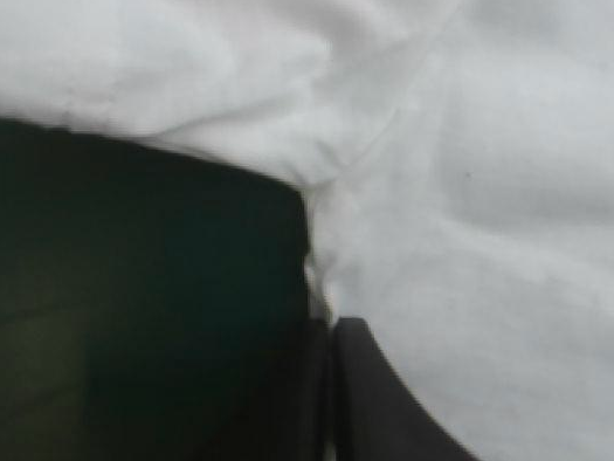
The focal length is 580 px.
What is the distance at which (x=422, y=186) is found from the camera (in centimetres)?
12.2

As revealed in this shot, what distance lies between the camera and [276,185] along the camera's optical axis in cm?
12.0

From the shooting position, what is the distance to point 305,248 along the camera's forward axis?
0.121 meters

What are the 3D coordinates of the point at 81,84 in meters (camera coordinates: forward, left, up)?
(0.114, 0.044, 0.028)

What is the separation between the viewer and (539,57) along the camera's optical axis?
0.123m

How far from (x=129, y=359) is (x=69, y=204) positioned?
3.4 centimetres

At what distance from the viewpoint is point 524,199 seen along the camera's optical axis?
0.122 m

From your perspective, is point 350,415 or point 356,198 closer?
point 350,415

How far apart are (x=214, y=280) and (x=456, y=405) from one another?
0.193 ft

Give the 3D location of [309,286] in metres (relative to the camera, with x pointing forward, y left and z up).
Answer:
(0.122, -0.001, -0.012)

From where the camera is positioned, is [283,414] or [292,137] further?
[292,137]

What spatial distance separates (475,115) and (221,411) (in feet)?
0.267

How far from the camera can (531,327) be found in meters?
0.125

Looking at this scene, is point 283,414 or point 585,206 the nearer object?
point 283,414

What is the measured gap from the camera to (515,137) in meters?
0.120

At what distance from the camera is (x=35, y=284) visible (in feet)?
0.388

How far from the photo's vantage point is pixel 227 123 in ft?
0.385

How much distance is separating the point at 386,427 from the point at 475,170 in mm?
63

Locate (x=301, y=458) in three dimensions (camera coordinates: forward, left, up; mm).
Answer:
(72, 1, -28)

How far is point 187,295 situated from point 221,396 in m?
0.022

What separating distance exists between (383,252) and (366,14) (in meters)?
0.050
